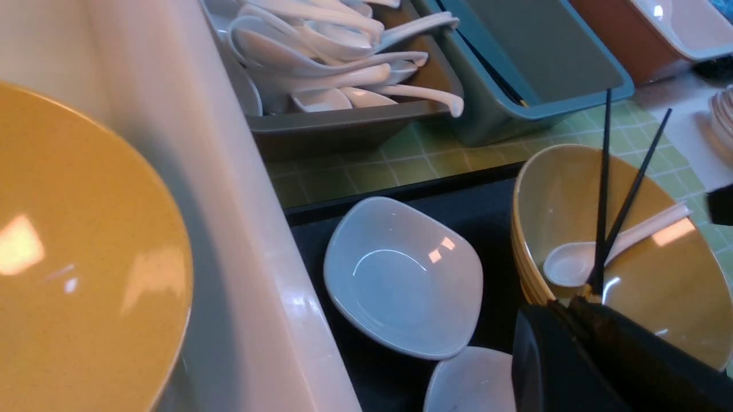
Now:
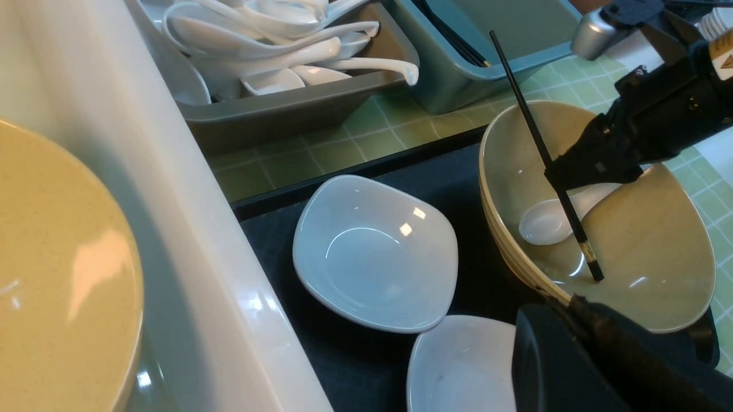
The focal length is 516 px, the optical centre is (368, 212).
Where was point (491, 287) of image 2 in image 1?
[511, 323]
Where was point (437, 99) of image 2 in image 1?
[473, 133]
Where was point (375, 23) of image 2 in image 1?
[425, 54]
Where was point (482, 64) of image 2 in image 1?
[520, 103]
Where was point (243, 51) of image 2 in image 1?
[298, 68]
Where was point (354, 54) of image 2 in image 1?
[400, 81]
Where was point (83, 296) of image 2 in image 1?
[132, 287]
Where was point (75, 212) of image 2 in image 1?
[133, 206]
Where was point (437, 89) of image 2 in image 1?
[474, 123]
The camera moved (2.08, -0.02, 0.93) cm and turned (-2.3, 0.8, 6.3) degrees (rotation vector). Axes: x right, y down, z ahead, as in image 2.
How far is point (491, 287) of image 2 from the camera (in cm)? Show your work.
In image 1: (511, 323)
Lens distortion: small
With the camera's turn undone = (511, 323) rotated by (2.3, -0.8, -6.3) degrees = (512, 285)
Disparity in x = 512 - 491 = 21 px
Pixels from centre = 512 - 368 = 144 px
Depth = (focal length * move right - pixels from centre * move ahead) / disparity = (516 * 2.08 - 144 * 0.93) / 21 = (1073.28 - 133.92) / 21 = 939.36 / 21 = 44.7 cm
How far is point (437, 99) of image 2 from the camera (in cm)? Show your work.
In image 1: (473, 133)
Lens distortion: small
With the camera's turn undone = (473, 133) rotated by (2.3, -0.8, -6.3) degrees = (456, 101)
Disparity in x = 456 - 437 = 19 px
Pixels from centre = 456 - 368 = 88 px
Depth = (focal length * move right - pixels from centre * move ahead) / disparity = (516 * 2.08 - 88 * 0.93) / 19 = (1073.28 - 81.84) / 19 = 991.44 / 19 = 52.2 cm
